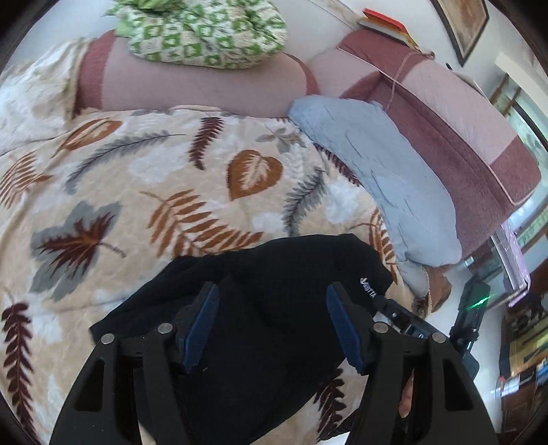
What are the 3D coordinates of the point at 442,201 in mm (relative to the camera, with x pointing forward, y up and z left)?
(452, 82, -483)

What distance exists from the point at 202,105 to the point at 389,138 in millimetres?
551

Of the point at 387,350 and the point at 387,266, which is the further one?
the point at 387,266

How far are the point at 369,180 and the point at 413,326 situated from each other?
0.348 metres

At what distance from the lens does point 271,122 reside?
1.889ft

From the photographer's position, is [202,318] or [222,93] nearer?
[202,318]

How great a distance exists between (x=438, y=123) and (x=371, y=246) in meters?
0.552

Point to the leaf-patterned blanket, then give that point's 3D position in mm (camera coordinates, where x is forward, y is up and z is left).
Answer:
[120,191], at (240, 56, 219)

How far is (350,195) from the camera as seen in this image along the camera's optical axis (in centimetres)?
39.3

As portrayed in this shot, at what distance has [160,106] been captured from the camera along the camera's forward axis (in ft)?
1.363

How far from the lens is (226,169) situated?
1.166 feet

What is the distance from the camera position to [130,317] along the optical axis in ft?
0.454

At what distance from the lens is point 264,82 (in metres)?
0.503

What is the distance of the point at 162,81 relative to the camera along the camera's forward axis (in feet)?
1.205

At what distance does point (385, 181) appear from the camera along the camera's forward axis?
1.352 feet

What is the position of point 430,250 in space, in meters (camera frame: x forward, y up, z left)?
(0.380, -0.046, -0.359)

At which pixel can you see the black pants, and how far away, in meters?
(274, 308), 0.210 meters

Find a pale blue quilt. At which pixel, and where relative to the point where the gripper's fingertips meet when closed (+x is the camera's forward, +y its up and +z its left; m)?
(387,178), offset (0.283, 0.152, -0.256)

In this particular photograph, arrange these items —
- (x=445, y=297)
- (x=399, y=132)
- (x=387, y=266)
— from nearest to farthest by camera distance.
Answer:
(x=387, y=266) < (x=445, y=297) < (x=399, y=132)

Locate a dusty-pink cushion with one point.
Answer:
(445, 113)

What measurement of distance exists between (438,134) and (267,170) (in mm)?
609
